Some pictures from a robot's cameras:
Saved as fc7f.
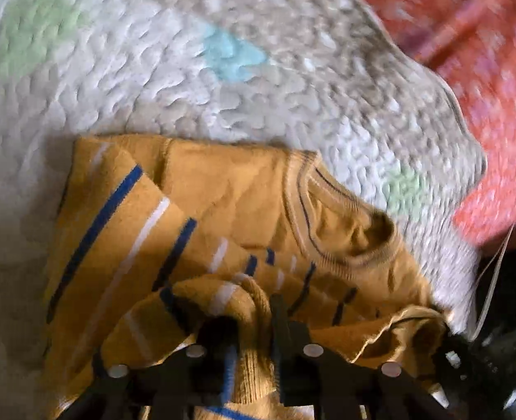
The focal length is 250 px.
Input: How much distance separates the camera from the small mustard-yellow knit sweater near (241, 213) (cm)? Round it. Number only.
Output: 15
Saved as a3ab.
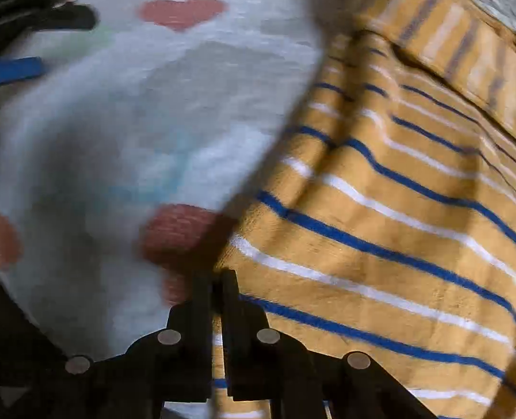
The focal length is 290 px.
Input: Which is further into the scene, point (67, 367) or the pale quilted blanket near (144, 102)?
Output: pale quilted blanket near (144, 102)
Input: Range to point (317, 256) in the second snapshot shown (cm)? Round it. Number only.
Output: 14
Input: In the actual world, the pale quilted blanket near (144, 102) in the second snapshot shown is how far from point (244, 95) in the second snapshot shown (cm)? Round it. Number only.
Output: 8
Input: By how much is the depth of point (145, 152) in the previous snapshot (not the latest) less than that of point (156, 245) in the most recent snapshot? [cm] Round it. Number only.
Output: 4
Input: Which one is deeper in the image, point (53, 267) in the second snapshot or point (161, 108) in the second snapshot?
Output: point (161, 108) in the second snapshot
